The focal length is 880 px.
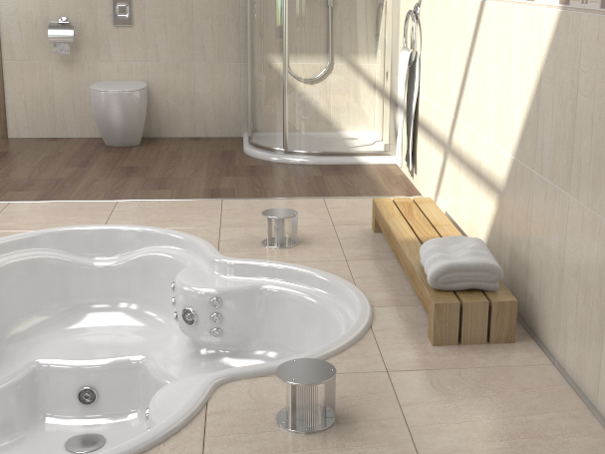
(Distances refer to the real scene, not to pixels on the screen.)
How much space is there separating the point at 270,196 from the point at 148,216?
0.66 m

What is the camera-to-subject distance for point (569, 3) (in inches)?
94.2

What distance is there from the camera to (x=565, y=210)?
2467mm

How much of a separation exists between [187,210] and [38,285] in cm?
77

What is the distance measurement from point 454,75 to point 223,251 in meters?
1.23

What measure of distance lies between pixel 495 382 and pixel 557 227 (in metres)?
0.49

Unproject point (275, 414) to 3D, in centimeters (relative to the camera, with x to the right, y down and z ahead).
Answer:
(-7, 48, 228)

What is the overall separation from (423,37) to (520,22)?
1.58 meters

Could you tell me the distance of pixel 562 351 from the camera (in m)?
2.52

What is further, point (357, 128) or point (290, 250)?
point (357, 128)

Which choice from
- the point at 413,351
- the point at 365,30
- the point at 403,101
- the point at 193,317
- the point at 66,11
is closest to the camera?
the point at 413,351

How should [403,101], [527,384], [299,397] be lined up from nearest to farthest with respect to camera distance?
[299,397]
[527,384]
[403,101]

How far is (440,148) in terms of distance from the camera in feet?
13.3

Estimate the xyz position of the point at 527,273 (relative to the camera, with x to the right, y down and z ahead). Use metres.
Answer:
(0.73, 0.15, 2.82)

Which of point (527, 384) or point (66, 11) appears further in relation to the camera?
point (66, 11)

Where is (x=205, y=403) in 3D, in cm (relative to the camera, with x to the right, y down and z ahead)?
(-25, 46, 234)

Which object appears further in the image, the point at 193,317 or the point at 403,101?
the point at 403,101

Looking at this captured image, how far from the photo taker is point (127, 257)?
384cm

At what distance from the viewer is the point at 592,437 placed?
2.15 meters

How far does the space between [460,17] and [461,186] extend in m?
0.70

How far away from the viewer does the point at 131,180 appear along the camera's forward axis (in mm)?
4787

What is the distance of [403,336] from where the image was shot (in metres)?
2.75

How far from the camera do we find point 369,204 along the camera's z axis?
432 cm
